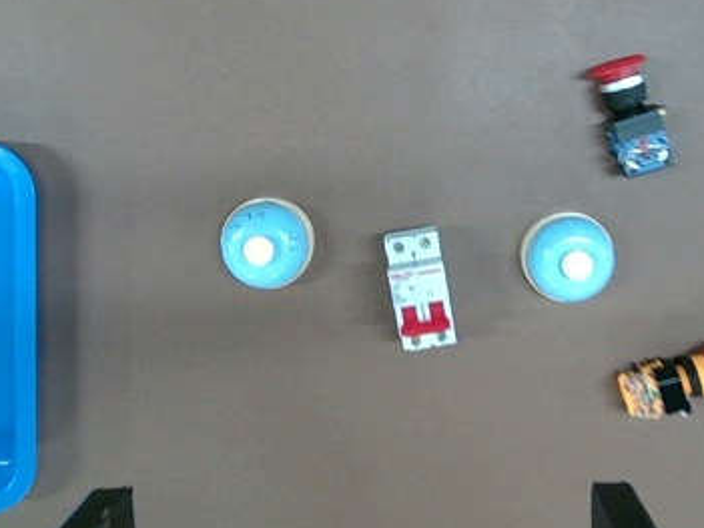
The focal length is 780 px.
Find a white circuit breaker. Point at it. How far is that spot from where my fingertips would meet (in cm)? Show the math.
Where the fingertips would meet: pixel (362, 498), depth ≈ 16.4 cm
White circuit breaker: pixel (416, 264), depth ≈ 50.0 cm
Ahead = object depth - fingertip depth = 50.0 - 16.4 = 33.6 cm
Right of the fingertips ≈ 1.2 cm
Down from the fingertips ≈ -2.9 cm
Total distance = sqrt(ahead^2 + right^2 + down^2) = sqrt(33.6^2 + 1.2^2 + (-2.9)^2) = 33.7 cm
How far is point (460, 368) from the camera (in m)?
0.565
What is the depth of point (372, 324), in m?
0.562
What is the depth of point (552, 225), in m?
0.530
